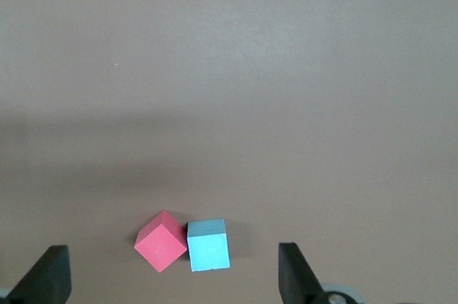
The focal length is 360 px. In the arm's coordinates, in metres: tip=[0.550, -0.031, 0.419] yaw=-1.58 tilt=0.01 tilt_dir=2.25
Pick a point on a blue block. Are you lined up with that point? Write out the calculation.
Blue block: at (207, 234)
Where the gripper would land: (192, 123)
Gap right in the image ≈ 0.023 m
Gap up in the image ≈ -0.171 m
Image right, in the arm's axes = (cos(yaw), sin(yaw)) = (cos(-1.58), sin(-1.58)) = (-0.009, -1.000)
Image up, in the arm's axes = (-sin(yaw), cos(yaw)) = (1.000, -0.009)
Move = gap right × image right + gap up × image up = 0.023 × (-0.009, -1.000) + (-0.171) × (1.000, -0.009) = (-0.171, -0.021) m
Goal = tip + move = (0.550, -0.031) + (-0.171, -0.021) = (0.379, -0.052) m
Length of the move = √((-0.171)² + (-0.021)²) = 0.172 m
Lined up (within 0.02 m)? 0.172 ≥ 0.02, so no
